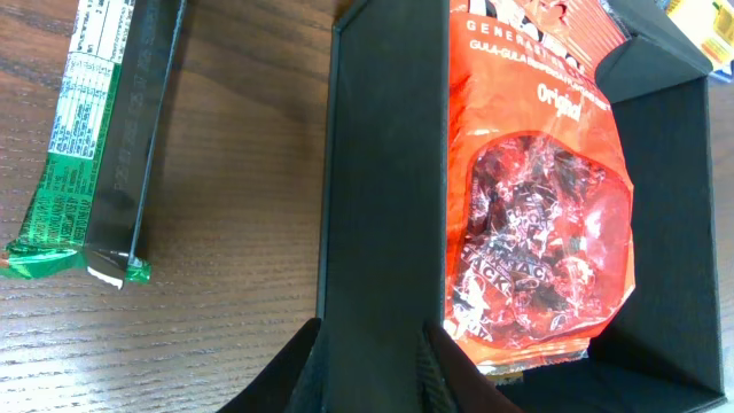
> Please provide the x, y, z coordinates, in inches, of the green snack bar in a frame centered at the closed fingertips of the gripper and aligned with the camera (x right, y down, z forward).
-3.5, -1.1, 0.8
